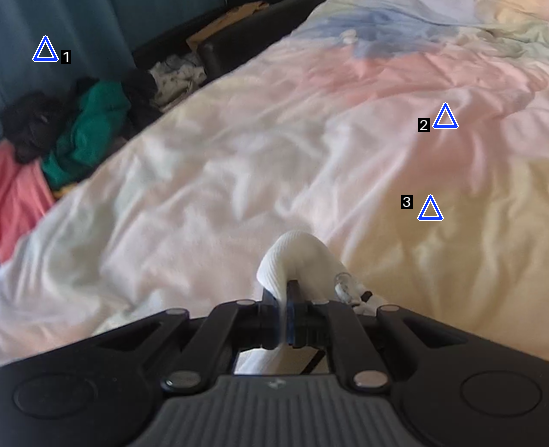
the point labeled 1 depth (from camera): 849 millimeters
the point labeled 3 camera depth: 197 millimeters
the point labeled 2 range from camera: 248 millimeters
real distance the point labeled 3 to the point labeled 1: 1335 millimeters
